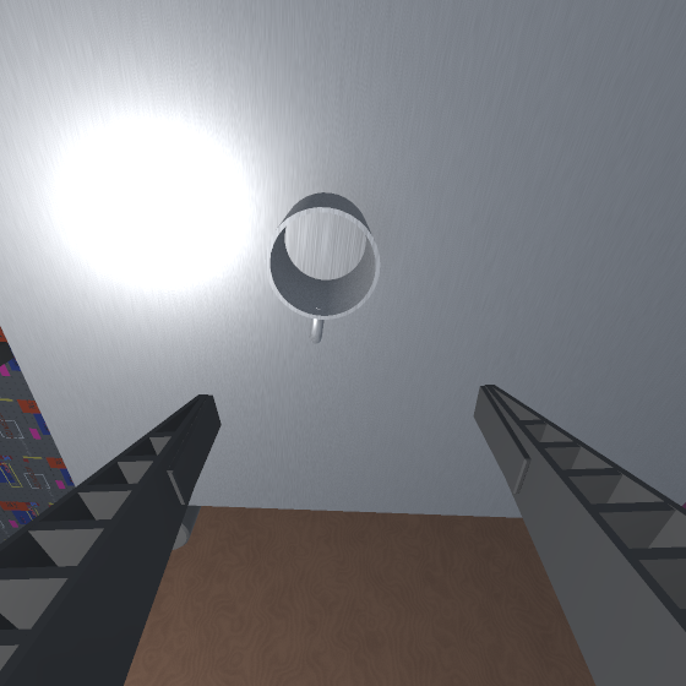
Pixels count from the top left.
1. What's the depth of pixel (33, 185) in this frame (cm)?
26.5 centimeters or so.
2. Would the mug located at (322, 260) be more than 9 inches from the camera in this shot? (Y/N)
Y.
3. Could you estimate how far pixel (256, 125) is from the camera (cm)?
24.8 centimeters.
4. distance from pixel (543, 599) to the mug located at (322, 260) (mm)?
647 millimeters
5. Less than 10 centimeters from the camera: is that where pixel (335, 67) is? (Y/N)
N.
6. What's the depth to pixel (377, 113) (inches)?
Its depth is about 9.7 inches.
